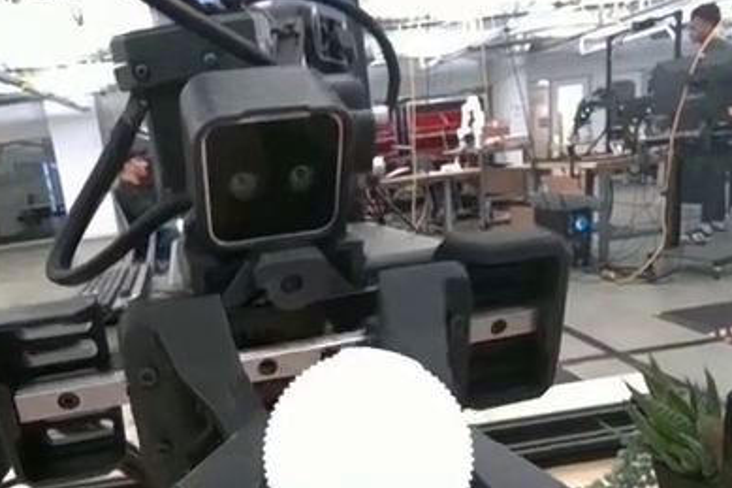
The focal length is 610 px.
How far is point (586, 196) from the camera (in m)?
4.510
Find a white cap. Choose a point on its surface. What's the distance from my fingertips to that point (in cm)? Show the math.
Where the fingertips would meet: pixel (346, 436), depth ≈ 10.9 cm
White cap: pixel (366, 439), depth ≈ 7.6 cm
Forward = object depth - fingertip depth = 7.6 - 10.9 = -3.3 cm
Right of the fingertips ≈ -0.1 cm
Down from the fingertips ≈ -0.5 cm
Straight-line distance = √(forward² + right² + down²) = √((-3.3)² + (-0.1)² + (-0.5)²) = 3.3 cm
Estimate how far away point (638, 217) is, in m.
4.438
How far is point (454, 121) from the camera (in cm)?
466.3
